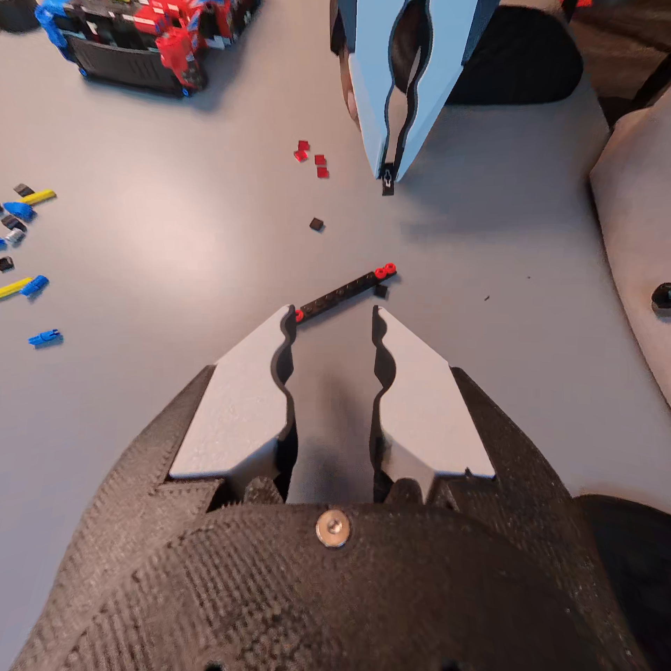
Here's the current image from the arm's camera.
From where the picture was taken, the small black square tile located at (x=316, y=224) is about 20.8 cm away.
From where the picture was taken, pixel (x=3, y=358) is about 16.9 cm away.
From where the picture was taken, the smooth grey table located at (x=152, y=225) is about 20.6 cm away.
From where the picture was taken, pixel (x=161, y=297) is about 18.7 cm away.
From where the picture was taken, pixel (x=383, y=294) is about 19.1 cm away.
